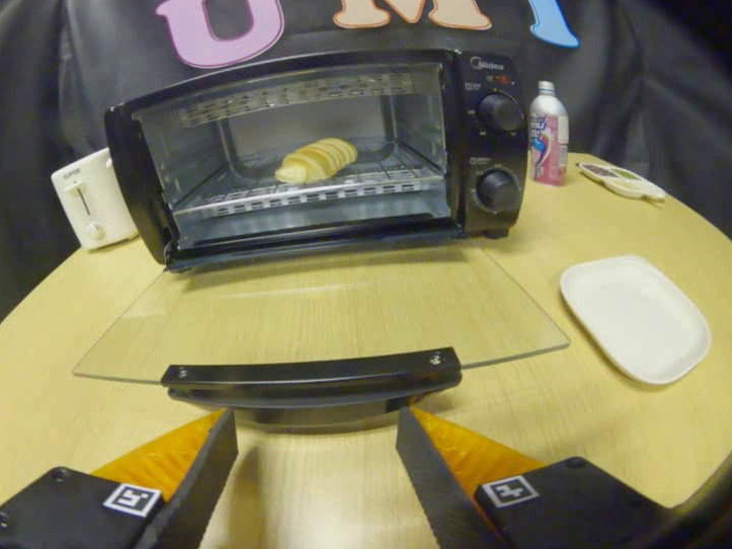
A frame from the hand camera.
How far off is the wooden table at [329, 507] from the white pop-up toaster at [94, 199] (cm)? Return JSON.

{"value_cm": 48.4}

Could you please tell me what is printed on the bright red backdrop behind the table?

The backdrop is black, with colourful letters.

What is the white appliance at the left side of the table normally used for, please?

It is normally used for toasting slices of bread.

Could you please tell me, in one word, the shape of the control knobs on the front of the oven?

Round

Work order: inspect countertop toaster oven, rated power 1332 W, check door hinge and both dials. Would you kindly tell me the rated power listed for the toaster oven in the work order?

1332 W

